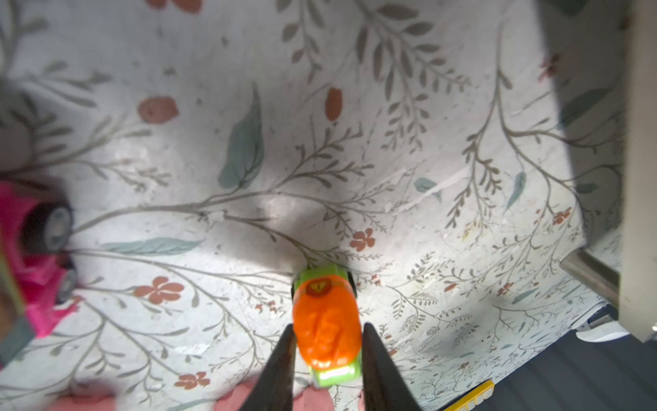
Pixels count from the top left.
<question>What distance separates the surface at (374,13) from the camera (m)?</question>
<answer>0.065 metres</answer>
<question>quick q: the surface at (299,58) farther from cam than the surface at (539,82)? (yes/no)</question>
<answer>no</answer>
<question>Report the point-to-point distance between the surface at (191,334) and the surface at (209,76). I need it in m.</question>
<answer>0.108 metres</answer>
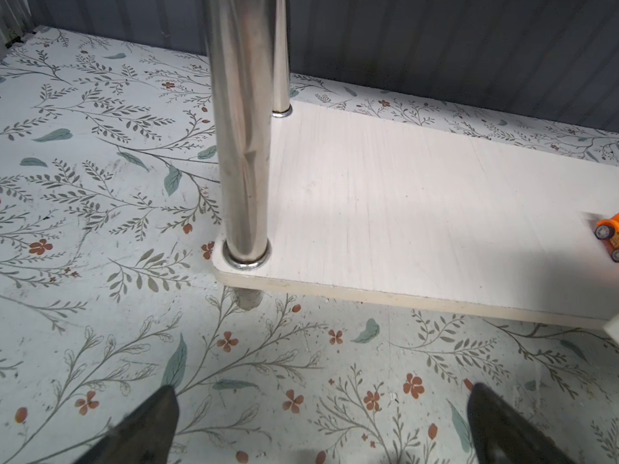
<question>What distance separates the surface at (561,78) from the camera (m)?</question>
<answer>0.509 metres</answer>
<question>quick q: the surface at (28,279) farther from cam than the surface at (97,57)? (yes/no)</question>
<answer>no</answer>
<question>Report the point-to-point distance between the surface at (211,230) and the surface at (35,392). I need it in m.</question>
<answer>0.152 metres</answer>
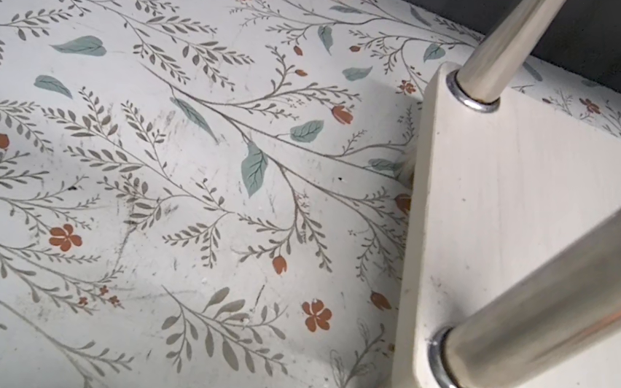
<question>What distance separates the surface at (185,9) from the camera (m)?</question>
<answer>0.358 metres</answer>
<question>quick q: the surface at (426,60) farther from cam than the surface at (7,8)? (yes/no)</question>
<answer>yes</answer>
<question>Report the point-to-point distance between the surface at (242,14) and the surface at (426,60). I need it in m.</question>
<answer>0.155 metres</answer>
